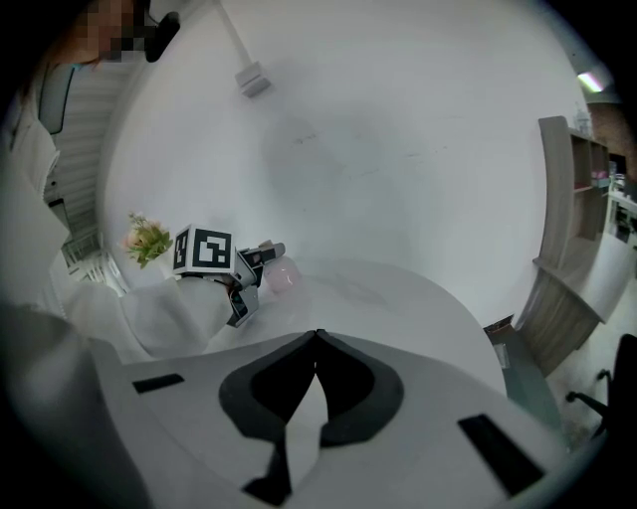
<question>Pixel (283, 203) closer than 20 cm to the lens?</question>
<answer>no</answer>
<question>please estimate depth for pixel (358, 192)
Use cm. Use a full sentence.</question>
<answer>Pixel (358, 192) is at a depth of 39.2 cm.</answer>
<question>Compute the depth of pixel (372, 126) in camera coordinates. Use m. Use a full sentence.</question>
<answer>Pixel (372, 126) has a depth from the camera of 0.308 m.</answer>
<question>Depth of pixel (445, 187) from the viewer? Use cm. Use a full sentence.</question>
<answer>From where the picture was taken, pixel (445, 187) is about 33.0 cm away.</answer>
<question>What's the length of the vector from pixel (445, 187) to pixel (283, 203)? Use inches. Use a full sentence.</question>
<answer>Measured point to point, pixel (445, 187) and pixel (283, 203) are 19.0 in apart.</answer>
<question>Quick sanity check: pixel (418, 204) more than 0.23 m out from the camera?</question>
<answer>yes</answer>
